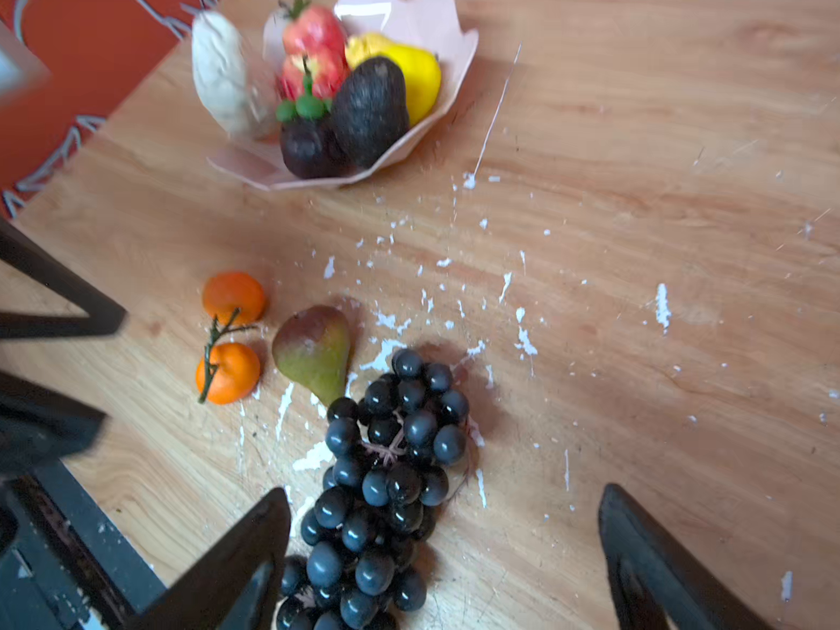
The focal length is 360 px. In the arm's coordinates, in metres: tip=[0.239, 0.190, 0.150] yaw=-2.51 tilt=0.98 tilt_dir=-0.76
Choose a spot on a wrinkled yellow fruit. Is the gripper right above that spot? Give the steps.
Wrinkled yellow fruit: at (416, 62)
Where the gripper would land: (505, 507)
Offset right in the image ~ -0.045 m
Offset up in the image ~ 0.301 m
Image right, in the arm's axes = (cos(yaw), sin(yaw)) = (cos(-2.51), sin(-2.51)) = (-0.807, -0.590)
Image up, in the arm's axes = (-sin(yaw), cos(yaw)) = (0.590, -0.807)
Move = offset right * image right + offset up * image up = -0.045 * (-0.807, -0.590) + 0.301 * (0.590, -0.807) = (0.214, -0.216) m
New position = tip + move = (0.239, 0.190) + (0.214, -0.216) = (0.453, -0.026) m
Distance to move = sqrt(0.214**2 + (-0.216)**2) = 0.304 m
Lined up (within 0.02 m)? 0.304 >= 0.02, so no
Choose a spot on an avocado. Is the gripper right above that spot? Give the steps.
Avocado: at (370, 104)
Where the gripper would land: (505, 507)
Offset right in the image ~ -0.068 m
Offset up in the image ~ 0.228 m
Image right, in the arm's axes = (cos(yaw), sin(yaw)) = (cos(-2.51), sin(-2.51)) = (-0.807, -0.590)
Image up, in the arm's axes = (-sin(yaw), cos(yaw)) = (0.590, -0.807)
Move = offset right * image right + offset up * image up = -0.068 * (-0.807, -0.590) + 0.228 * (0.590, -0.807) = (0.189, -0.144) m
New position = tip + move = (0.239, 0.190) + (0.189, -0.144) = (0.428, 0.046) m
Distance to move = sqrt(0.189**2 + (-0.144)**2) = 0.238 m
Lined up (within 0.02 m)? 0.238 >= 0.02, so no
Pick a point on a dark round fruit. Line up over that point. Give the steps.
Dark round fruit: at (449, 445)
Where the gripper would land: (505, 507)
Offset right in the image ~ -0.023 m
Offset up in the image ~ 0.027 m
Image right, in the arm's axes = (cos(yaw), sin(yaw)) = (cos(-2.51), sin(-2.51)) = (-0.807, -0.590)
Image up, in the arm's axes = (-sin(yaw), cos(yaw)) = (0.590, -0.807)
Move = offset right * image right + offset up * image up = -0.023 * (-0.807, -0.590) + 0.027 * (0.590, -0.807) = (0.034, -0.008) m
New position = tip + move = (0.239, 0.190) + (0.034, -0.008) = (0.273, 0.182) m
Distance to move = sqrt(0.034**2 + (-0.008)**2) = 0.035 m
Already lined up (within 0.02 m)? 0.035 >= 0.02, so no
